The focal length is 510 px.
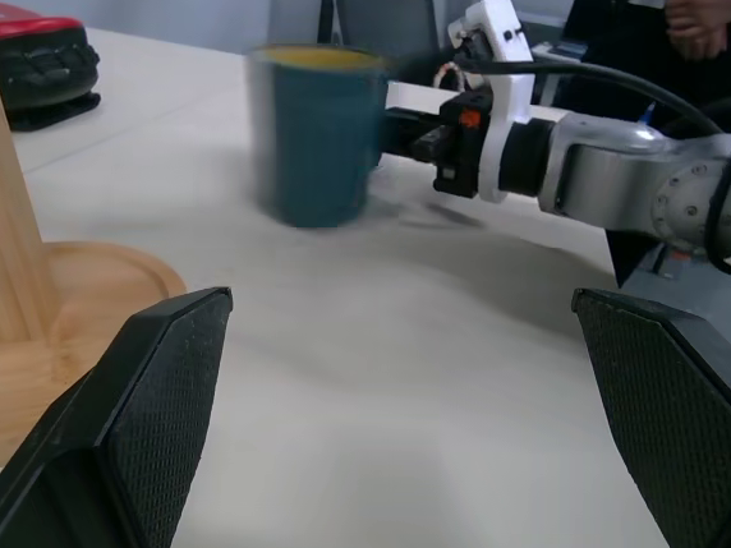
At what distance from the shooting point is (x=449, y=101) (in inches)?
12.57

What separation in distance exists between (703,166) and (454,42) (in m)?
0.149

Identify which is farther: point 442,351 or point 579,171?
point 579,171

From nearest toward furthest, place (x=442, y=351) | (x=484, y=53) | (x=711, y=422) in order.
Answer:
(x=711, y=422)
(x=442, y=351)
(x=484, y=53)

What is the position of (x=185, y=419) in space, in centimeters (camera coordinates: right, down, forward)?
(-2.8, 2.3, 7.7)

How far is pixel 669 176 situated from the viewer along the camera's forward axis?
0.261 m

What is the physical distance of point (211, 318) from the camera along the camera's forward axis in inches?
3.61

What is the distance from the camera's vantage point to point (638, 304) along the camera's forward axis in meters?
0.087

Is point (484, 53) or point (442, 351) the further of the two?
point (484, 53)

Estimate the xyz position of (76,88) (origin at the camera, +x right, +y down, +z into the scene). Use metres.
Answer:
(-0.237, -0.152, 0.404)

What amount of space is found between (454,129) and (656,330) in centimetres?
26.0

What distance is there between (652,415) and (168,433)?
0.071 metres

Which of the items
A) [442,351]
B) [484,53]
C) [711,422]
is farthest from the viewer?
[484,53]

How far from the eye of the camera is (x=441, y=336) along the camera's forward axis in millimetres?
242

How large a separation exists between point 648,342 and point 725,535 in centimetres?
2.7

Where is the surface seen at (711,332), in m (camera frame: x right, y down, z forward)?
(0.052, 0.009, 0.075)

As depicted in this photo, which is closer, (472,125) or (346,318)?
(346,318)

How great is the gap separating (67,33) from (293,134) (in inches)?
9.42

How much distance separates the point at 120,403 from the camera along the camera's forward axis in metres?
0.061

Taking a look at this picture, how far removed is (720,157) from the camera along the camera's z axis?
0.247 m

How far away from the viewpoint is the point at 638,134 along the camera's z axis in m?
0.280

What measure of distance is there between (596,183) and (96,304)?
0.863 feet

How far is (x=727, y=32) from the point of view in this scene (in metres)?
0.860
